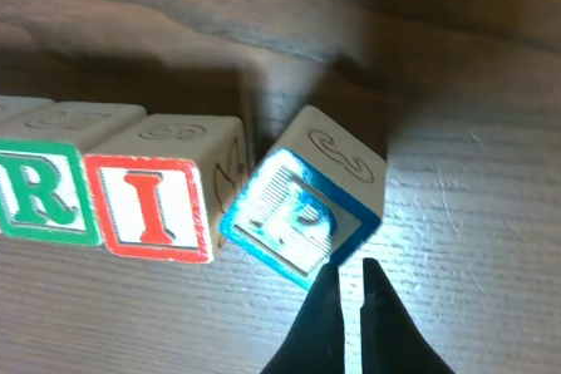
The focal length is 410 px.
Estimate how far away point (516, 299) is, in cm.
13.1
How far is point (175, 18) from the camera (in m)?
0.111
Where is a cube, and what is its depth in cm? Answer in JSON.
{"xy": [168, 171], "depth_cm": 9.4}
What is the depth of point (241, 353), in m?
0.158
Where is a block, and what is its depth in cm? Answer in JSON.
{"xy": [301, 217], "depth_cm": 9.4}
